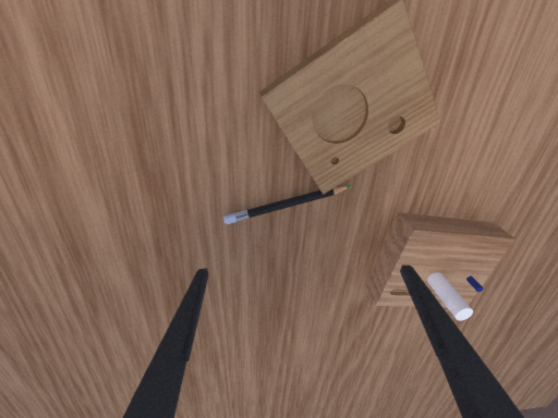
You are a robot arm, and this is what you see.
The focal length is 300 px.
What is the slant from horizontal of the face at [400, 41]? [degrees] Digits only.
0

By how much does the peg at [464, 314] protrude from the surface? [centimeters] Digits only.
4.2

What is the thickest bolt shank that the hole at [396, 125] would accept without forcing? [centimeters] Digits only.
1.2

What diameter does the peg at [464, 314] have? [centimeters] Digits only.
1.5

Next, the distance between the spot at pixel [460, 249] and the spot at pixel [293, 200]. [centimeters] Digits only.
15.7

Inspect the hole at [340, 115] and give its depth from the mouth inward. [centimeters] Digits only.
0.5

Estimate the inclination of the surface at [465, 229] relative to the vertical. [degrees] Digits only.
1

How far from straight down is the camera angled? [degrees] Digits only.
32

